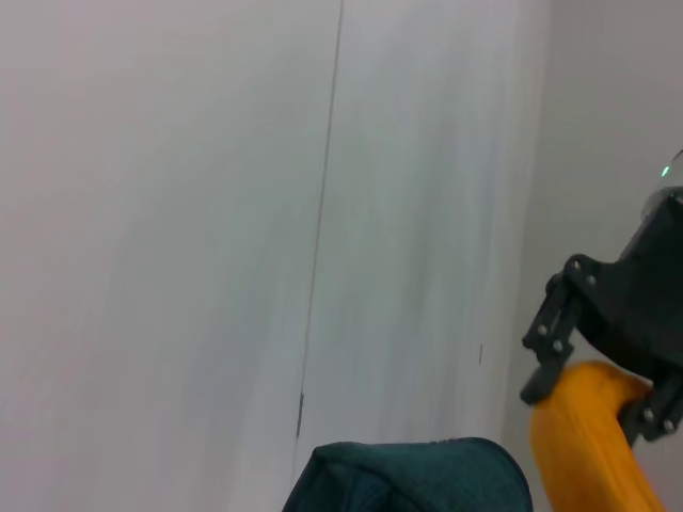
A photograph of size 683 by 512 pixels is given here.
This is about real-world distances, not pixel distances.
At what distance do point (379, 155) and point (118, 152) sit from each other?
1.308ft

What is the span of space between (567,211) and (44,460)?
1410 mm

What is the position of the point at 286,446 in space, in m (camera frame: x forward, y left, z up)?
(0.627, 0.046, -0.180)

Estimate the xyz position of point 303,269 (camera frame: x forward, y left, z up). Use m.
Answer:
(0.618, 0.030, -0.010)

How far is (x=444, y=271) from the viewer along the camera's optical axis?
1.018 metres

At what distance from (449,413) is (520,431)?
51.4 cm

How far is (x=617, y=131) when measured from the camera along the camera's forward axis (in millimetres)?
1524

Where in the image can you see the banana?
(587, 448)

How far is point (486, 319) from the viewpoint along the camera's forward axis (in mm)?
1296

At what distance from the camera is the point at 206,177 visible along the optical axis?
0.478 metres

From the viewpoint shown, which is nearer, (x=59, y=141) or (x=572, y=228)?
(x=59, y=141)

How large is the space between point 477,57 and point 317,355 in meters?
0.632

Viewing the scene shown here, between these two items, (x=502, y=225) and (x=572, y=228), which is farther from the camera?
(x=572, y=228)

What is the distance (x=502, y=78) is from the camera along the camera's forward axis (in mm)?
1216

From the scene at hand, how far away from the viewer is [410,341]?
2.978 ft

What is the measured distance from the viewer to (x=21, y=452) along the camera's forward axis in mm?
360

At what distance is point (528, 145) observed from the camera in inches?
58.95

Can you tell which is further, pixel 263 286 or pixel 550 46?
pixel 550 46
